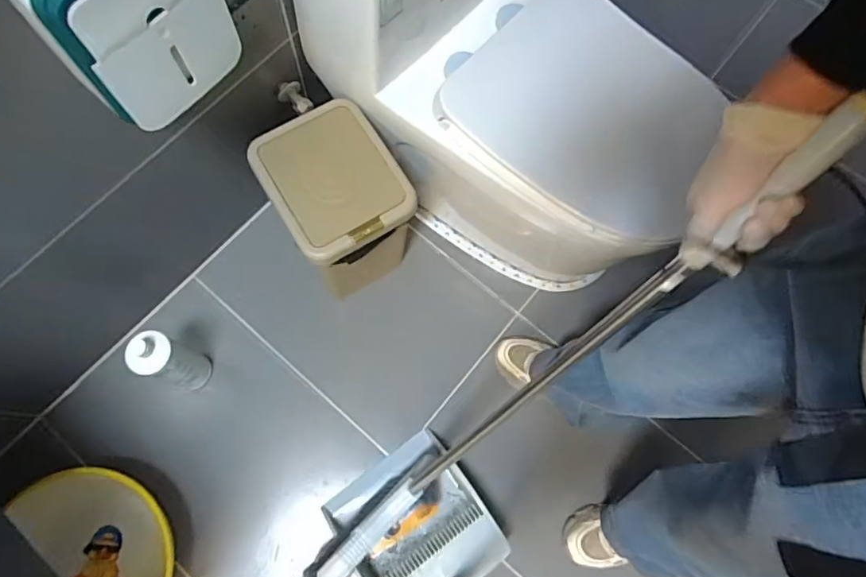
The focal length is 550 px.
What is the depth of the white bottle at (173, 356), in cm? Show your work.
Opposite edges: (125, 347), (212, 371)
Actual span ≈ 16.6 cm
Span in the image = √((212 - 125)² + (371 - 347)²) = 90 px
Depth = focal length · actual span / span in the image = 550 · 16.6 / 90 = 101.4 cm
